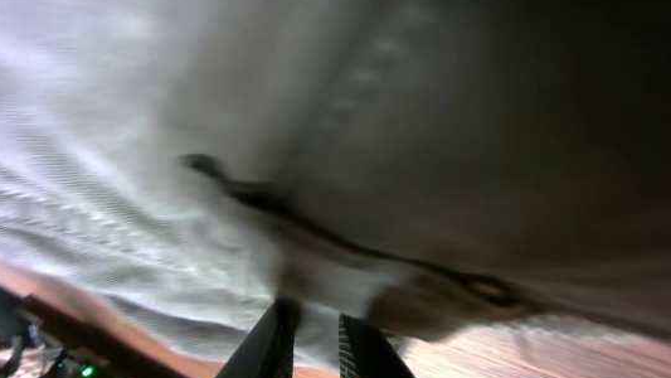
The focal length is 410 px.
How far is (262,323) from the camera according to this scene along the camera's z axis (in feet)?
0.267

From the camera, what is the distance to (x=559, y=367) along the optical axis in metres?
0.102

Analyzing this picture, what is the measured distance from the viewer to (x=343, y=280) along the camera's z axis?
0.104m

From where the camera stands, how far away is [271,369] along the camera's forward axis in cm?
6.9

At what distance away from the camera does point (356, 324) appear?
0.082m

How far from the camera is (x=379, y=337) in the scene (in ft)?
0.248
